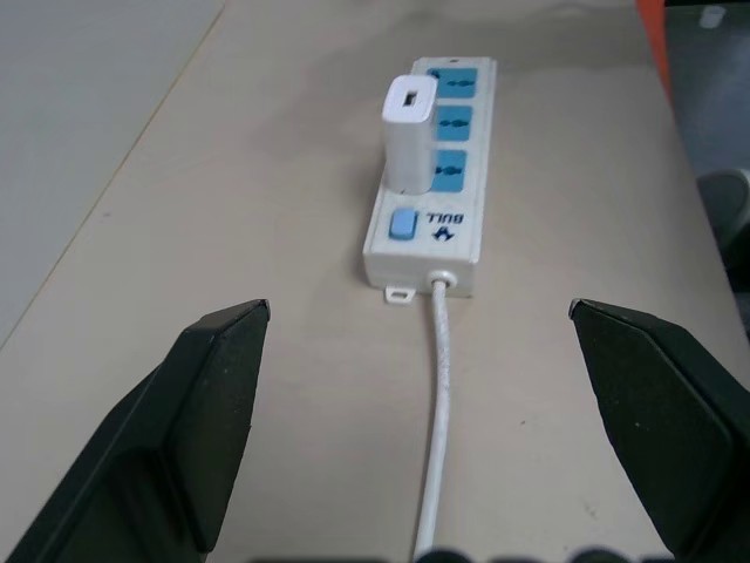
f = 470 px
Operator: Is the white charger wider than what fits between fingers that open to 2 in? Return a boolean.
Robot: False
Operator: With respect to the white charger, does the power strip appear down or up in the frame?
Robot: Down
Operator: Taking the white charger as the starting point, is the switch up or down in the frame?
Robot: Down
